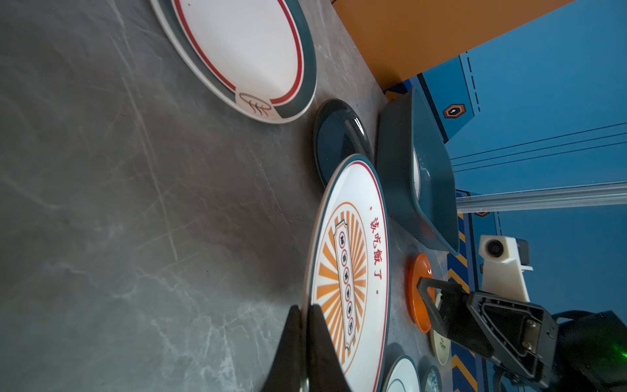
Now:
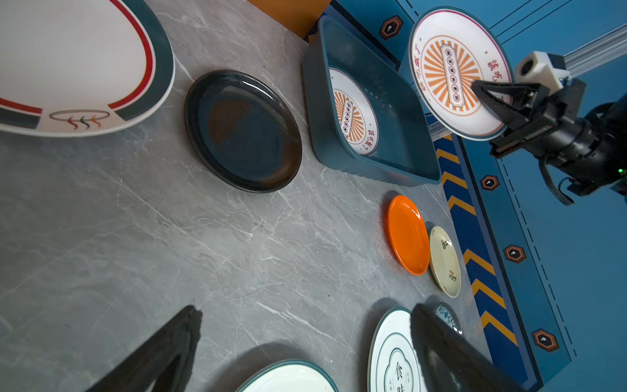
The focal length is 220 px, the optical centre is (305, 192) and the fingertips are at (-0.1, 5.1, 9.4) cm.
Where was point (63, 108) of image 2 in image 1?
[247, 92]
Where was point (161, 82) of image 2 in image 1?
[305, 95]
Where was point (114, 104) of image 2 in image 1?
[273, 100]
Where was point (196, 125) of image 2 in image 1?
[316, 138]
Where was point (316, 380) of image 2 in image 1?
out of view
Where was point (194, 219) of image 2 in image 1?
[295, 215]
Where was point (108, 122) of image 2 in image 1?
[271, 114]
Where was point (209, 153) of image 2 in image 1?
[318, 164]
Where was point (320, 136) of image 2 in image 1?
[385, 174]
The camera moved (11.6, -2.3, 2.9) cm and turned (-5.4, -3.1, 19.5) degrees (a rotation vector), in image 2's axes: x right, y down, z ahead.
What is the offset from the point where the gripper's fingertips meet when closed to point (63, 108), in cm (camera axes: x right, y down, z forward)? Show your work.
In image 1: (247, 92)
Lens distortion: small
With the camera's turn undone = (247, 92) rotated by (5.4, 3.1, -19.5) degrees = (223, 93)
Disparity in x = 223 - 63 = 160 px
Pixels from centre = 223 - 305 = -82 px
Depth = (focal length * move right - pixels from centre * move ahead) / disparity = (220 * 11.6 - (-82) * 2.9) / 160 = (2552 - (-237.8)) / 160 = 2789.8 / 160 = 17.4 cm
Right of the camera ~ -19.2 cm
Down from the camera ~ -6.2 cm
From the fingertips = (right, down, depth) - fingertips = (-19.2, -6.2, 17.4) - (-0.1, 5.1, 9.4) = (-19.1, -11.3, 8.0) cm
Would the fingertips close on that exact spot? no
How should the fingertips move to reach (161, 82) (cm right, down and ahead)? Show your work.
In image 1: (305, 95)
Lens distortion: small
With the camera's turn undone = (305, 95) rotated by (5.4, 3.1, -19.5) degrees = (280, 74)
Disparity in x = 280 - 161 = 119 px
Pixels from centre = 280 - 305 = -25 px
Depth = (focal length * move right - pixels from centre * move ahead) / disparity = (220 * 11.6 - (-25) * 2.9) / 119 = (2552 - (-72.5)) / 119 = 2624.5 / 119 = 22.1 cm
Right of the camera ~ -14.5 cm
Down from the camera ~ -10.3 cm
From the fingertips = (right, down, depth) - fingertips = (-14.5, -10.3, 22.1) - (-0.1, 5.1, 9.4) = (-14.4, -15.4, 12.7) cm
Would the fingertips close on that exact spot? no
